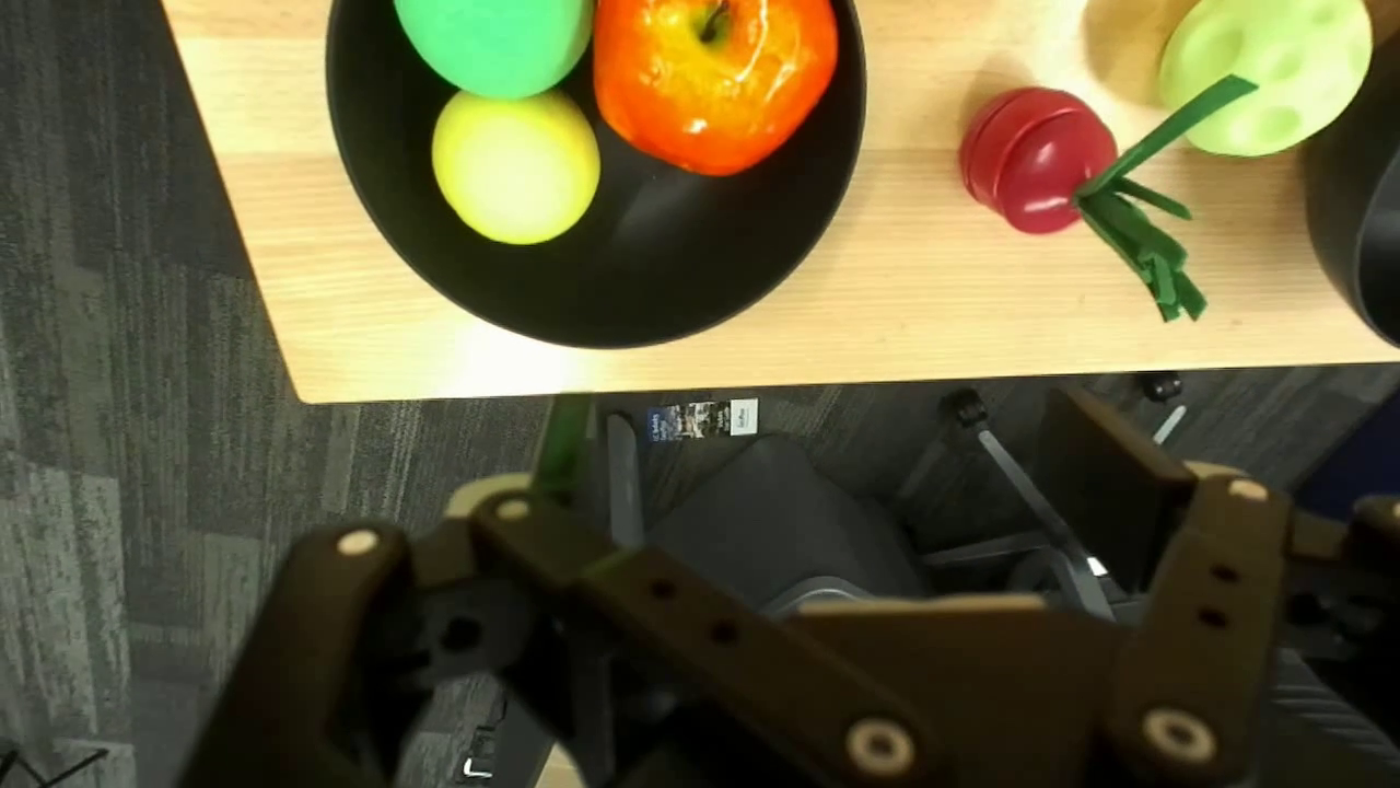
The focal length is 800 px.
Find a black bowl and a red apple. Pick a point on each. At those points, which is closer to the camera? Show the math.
Black bowl: at (687, 242), depth ≈ 32.7 cm
Red apple: at (712, 67), depth ≈ 22.4 cm
Depths: 22.4 < 32.7
Closer to the camera: red apple
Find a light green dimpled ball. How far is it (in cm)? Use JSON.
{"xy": [1295, 45], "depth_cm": 27.7}
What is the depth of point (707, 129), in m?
0.23
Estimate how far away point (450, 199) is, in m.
0.28
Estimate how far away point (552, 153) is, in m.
0.27
